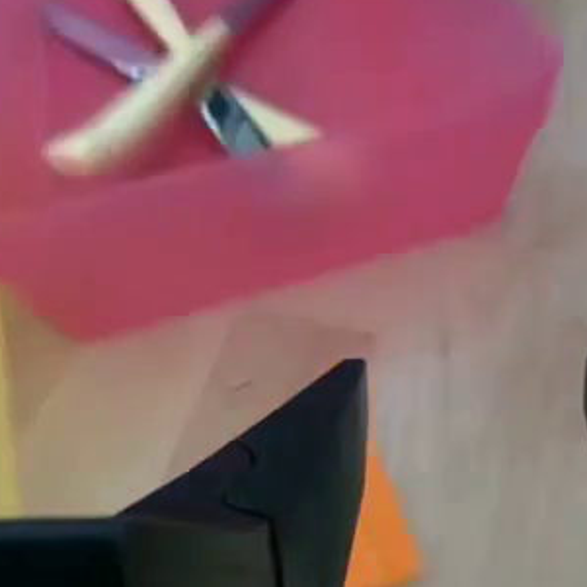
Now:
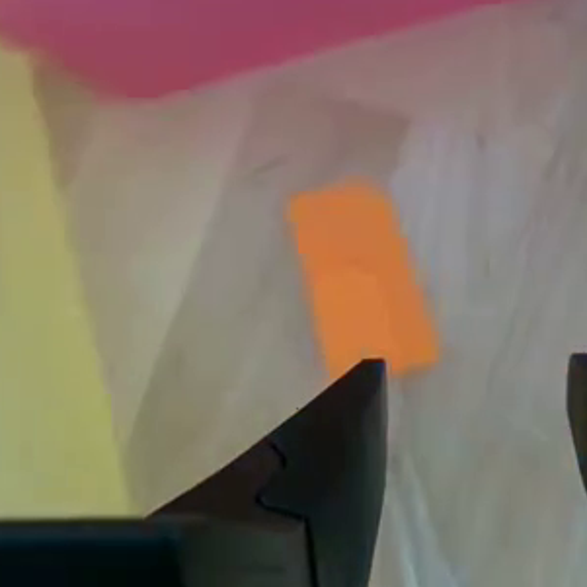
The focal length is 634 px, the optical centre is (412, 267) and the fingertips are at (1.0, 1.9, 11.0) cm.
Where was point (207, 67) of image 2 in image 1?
[182, 299]
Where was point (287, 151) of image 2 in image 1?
[258, 372]
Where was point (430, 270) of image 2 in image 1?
[404, 470]
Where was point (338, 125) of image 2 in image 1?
[306, 343]
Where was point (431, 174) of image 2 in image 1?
[400, 380]
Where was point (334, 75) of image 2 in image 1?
[302, 303]
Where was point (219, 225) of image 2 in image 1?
[186, 444]
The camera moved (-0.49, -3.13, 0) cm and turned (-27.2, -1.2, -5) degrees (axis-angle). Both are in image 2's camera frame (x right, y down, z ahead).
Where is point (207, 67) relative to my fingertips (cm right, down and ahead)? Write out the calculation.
Match in image 1: (182, 299)
Lens distortion: small
With the camera's turn undone = (182, 299) rotated by (27.2, 1.2, 5) degrees = (186, -41)
Parallax in y = -41 − 67 = -108 px
Pixels from centre = -41 − 267 = -308 px
Depth = (focal length × move down − pixels from centre × move ahead) / parallax = (634 × (-3.13) − (-308) × 0) / (-108) = (-1984.42 − 0) / (-108) = -1984.42 / (-108) = 18.4 cm
Right of the camera = (x − centre x) × depth / focal length = (207 − 412) × 18.4 / 634 = -5.9 cm
Down from the camera = (y − centre y) × depth / focal length = (67 − 267) × 18.4 / 634 = -5.8 cm
From the fingertips = (right, down, depth) − fingertips = (-5.9, -5.8, 18.4) − (1.0, 1.9, 11.0) = (-6.9, -7.7, 7.4) cm
Would the fingertips close on that exact spot? no
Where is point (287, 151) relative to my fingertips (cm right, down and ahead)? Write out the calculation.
Match in image 1: (258, 372)
Lens distortion: small
With the camera's turn undone = (258, 372) rotated by (27.2, 1.2, 5) degrees = (271, 50)
Parallax in y = 50 − 151 = -101 px
Pixels from centre = 50 − 267 = -217 px
Depth = (focal length × move down − pixels from centre × move ahead) / parallax = (634 × (-3.13) − (-217) × 0) / (-101) = (-1984.42 − 0) / (-101) = -1984.42 / (-101) = 19.6 cm
Right of the camera = (x − centre x) × depth / focal length = (287 − 412) × 19.6 / 634 = -3.9 cm
Down from the camera = (y − centre y) × depth / focal length = (151 − 267) × 19.6 / 634 = -3.6 cm
From the fingertips = (right, down, depth) − fingertips = (-3.9, -3.6, 19.6) − (1.0, 1.9, 11.0) = (-4.9, -5.5, 8.6) cm
Would the fingertips close on that exact spot? no
